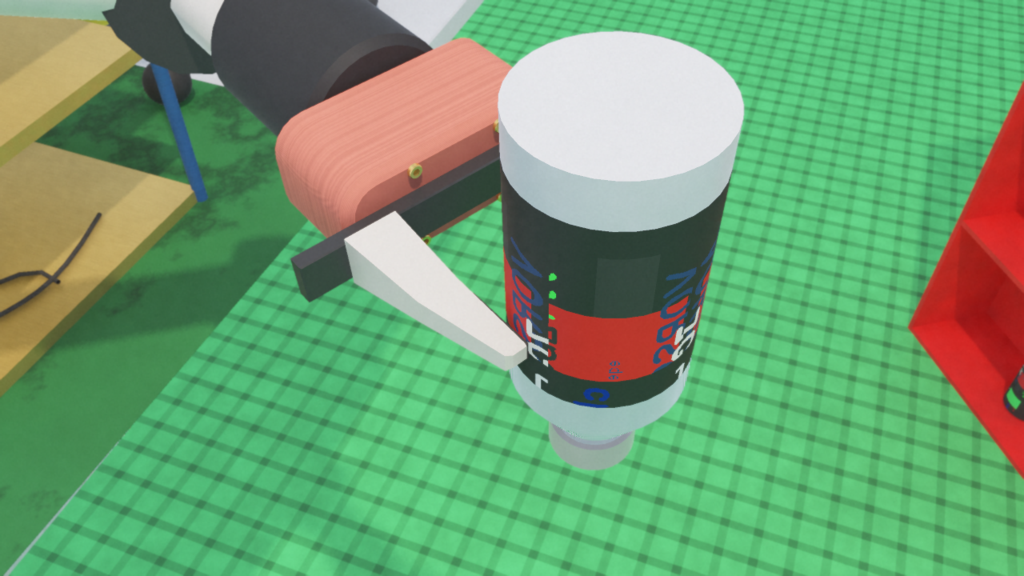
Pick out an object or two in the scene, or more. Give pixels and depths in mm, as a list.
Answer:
- bottle (610, 227): 197 mm

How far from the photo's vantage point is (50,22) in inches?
26.81

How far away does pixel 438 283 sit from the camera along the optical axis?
0.257 metres

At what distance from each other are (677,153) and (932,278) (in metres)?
1.691

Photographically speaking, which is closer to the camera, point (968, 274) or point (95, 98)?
point (95, 98)

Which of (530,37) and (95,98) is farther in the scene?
(530,37)

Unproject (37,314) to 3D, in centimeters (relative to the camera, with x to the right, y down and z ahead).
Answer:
(-35.5, 2.0, 66.4)

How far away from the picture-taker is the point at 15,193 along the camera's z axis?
0.765 metres

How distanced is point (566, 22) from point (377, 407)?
1504 millimetres

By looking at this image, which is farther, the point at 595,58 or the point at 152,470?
the point at 152,470

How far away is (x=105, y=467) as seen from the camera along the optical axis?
1.569 metres

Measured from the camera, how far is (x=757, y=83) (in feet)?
8.003

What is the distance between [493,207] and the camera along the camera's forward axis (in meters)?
2.069

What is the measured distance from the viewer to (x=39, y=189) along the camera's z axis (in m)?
0.768

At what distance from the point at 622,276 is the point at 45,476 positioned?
0.512 meters

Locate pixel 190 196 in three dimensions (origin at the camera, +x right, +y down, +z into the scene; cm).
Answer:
(-27.7, -7.9, 76.4)

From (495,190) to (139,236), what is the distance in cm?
52.2

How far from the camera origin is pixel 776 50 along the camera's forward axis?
2.564 m
